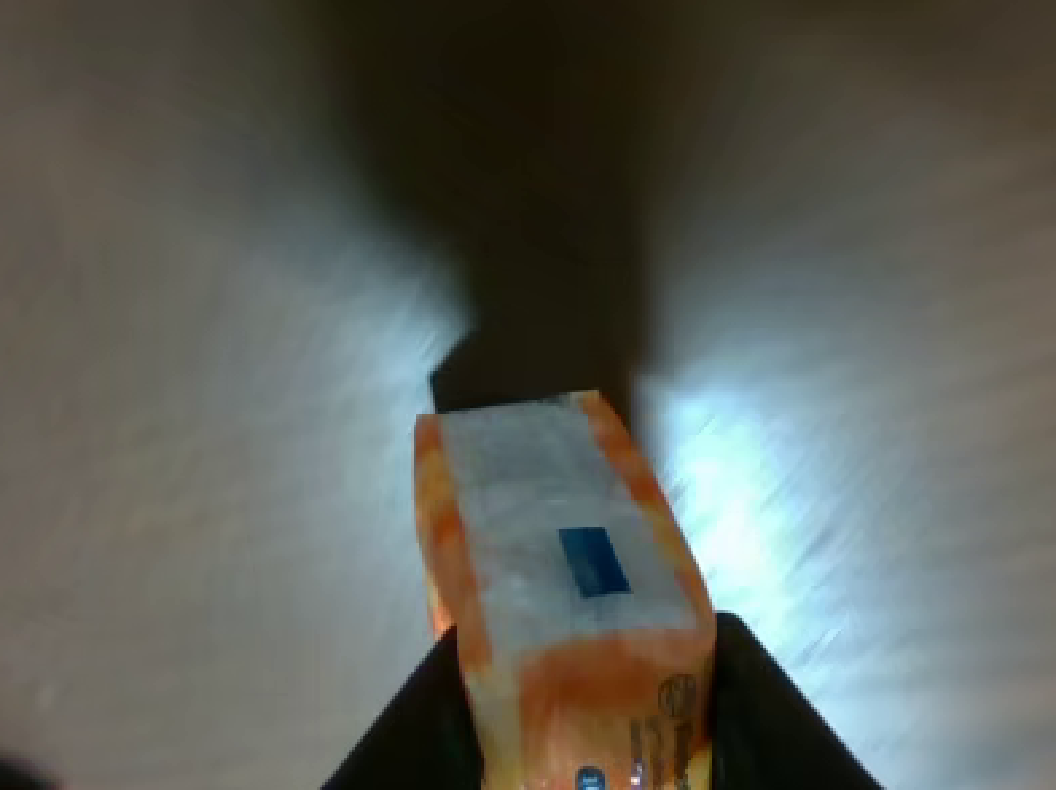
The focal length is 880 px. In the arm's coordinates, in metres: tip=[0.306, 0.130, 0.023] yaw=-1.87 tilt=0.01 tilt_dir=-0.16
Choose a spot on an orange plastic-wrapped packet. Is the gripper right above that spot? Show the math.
Orange plastic-wrapped packet: pixel (568, 592)
Spot straight below the gripper: (581, 512)
Error right in the picture ≈ -0.001 m
Error up in the picture ≈ 0.021 m (as if seen from straight overhead; perspective puts the point's pixel below the landing spot)
Picture right, in the arm's axes = (cos(yaw), sin(yaw)) = (cos(-1.87), sin(-1.87)) = (-0.295, -0.956)
Picture up, in the arm's axes = (-sin(yaw), cos(yaw)) = (0.956, -0.295)
Move = error right * picture right + error up * picture up = -0.001 * (-0.295, -0.956) + 0.021 * (0.956, -0.295) = (0.020, -0.005) m
Target = tip + move = (0.306, 0.130) + (0.020, -0.005) = (0.326, 0.125) m
Length of the move = sqrt(0.020^2 + (-0.005)^2) = 0.021 m
Lined up (within 0.02 m)? 0.021 >= 0.02, so no
